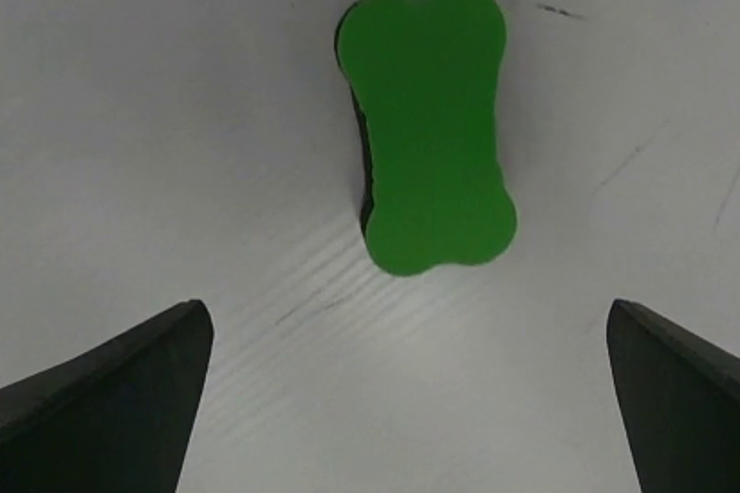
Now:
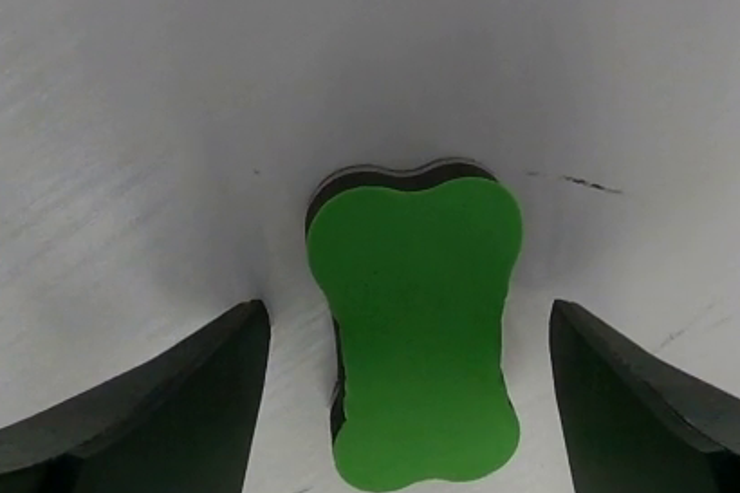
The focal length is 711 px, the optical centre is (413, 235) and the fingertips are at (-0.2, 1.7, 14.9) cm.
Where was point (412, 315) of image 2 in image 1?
[421, 103]
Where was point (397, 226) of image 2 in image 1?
[406, 27]
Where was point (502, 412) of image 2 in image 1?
[502, 200]
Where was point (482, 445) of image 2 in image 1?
[487, 230]
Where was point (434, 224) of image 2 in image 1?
[435, 25]
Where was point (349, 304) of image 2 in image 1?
[373, 98]
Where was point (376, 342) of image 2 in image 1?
[397, 132]
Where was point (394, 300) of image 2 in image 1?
[406, 90]
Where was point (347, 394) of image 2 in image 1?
[375, 181]
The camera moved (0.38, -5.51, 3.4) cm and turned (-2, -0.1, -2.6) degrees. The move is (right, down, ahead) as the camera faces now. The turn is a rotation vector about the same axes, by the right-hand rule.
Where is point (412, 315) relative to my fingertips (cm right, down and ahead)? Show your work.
In image 1: (421, 103)
Lens distortion: small
With the camera's turn undone = (421, 103) rotated by (2, 0.1, 2.6) degrees = (429, 78)
Shift in y = 78 − 315 = -237 px
Pixels from centre = 78 − 235 = -157 px
Depth = (focal length × move down − pixels from centre × move ahead) / shift = (711 × (-5.51) − (-157) × 3.4) / (-237) = (-3917.61 − (-533.8)) / (-237) = -3383.81 / (-237) = 14.3 cm
Right of the camera = (x − centre x) × depth / focal length = (412 − 413) × 14.3 / 711 = 0.0 cm
Down from the camera = (y − centre y) × depth / focal length = (315 − 235) × 14.3 / 711 = 1.6 cm
From the fingertips = (right, down, depth) − fingertips = (0.0, 1.6, 14.3) − (-0.2, 1.7, 14.9) = (0.2, -0.1, -0.6) cm
Between the fingers? yes
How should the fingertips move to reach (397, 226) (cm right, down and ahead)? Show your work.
In image 1: (406, 27)
Lens distortion: small
With the camera's turn undone = (406, 27) rotated by (2, 0.1, 2.6) degrees = (417, 0)
Shift in y = 0 − 226 = -226 px
Pixels from centre = 0 − 235 = -235 px
Depth = (focal length × move down − pixels from centre × move ahead) / shift = (711 × (-5.51) − (-235) × 3.4) / (-226) = (-3917.61 − (-799)) / (-226) = -3118.61 / (-226) = 13.8 cm
Right of the camera = (x − centre x) × depth / focal length = (397 − 413) × 13.8 / 711 = -0.3 cm
Down from the camera = (y − centre y) × depth / focal length = (226 − 235) × 13.8 / 711 = -0.2 cm
From the fingertips = (right, down, depth) − fingertips = (-0.3, -0.2, 13.8) − (-0.2, 1.7, 14.9) = (-0.1, -1.9, -1.1) cm
Between the fingers? no
